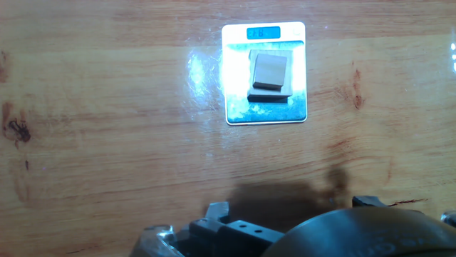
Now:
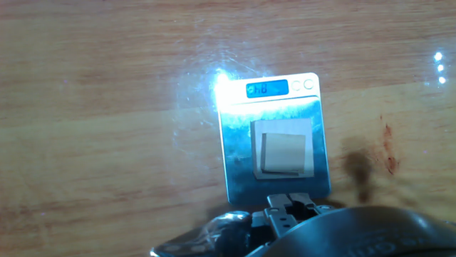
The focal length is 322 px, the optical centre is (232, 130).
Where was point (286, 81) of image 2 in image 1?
[278, 27]
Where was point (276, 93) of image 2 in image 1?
[270, 36]
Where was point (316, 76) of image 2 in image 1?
[303, 25]
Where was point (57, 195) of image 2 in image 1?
[91, 108]
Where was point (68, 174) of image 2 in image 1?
[101, 92]
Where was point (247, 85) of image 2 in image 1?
[247, 29]
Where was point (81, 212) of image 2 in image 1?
[109, 123]
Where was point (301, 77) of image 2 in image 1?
[291, 25]
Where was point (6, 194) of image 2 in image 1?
[50, 105]
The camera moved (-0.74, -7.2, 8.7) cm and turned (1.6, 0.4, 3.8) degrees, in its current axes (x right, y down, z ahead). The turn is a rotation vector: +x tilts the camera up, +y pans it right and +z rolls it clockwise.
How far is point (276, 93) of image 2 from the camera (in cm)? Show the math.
Same point in image 1: (270, 36)
Lens distortion: small
With the camera's turn undone = (270, 36) rotated by (-1.6, -0.4, -3.8) degrees = (261, 44)
Shift in y = 44 - 93 = -49 px
Pixels from centre = 44 - 130 = -86 px
Depth = (focal length · move down - pixels from centre · move ahead) / shift = (322 · (-7.2) - (-86) · 8.7) / (-49) = (-2318.4 - (-748.2)) / (-49) = -1570.2 / (-49) = 32.0 cm
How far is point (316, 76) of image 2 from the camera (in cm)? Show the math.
Same point in image 1: (303, 25)
Lens distortion: small
With the camera's turn undone = (303, 25) rotated by (-1.6, -0.4, -3.8) degrees = (293, 31)
Shift in y = 31 - 76 = -45 px
Pixels from centre = 31 - 130 = -99 px
Depth = (focal length · move down - pixels from centre · move ahead) / shift = (322 · (-7.2) - (-99) · 8.7) / (-45) = (-2318.4 - (-861.3)) / (-45) = -1457.1 / (-45) = 32.4 cm
